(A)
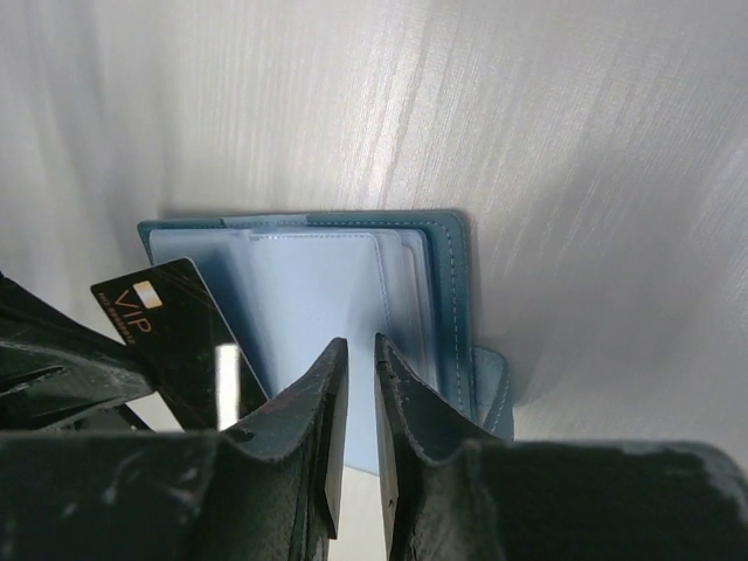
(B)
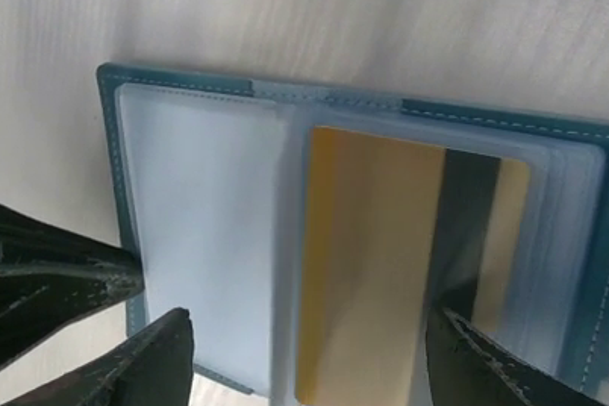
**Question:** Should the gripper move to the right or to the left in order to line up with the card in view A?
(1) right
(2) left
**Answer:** (2)

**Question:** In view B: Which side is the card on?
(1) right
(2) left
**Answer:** (1)

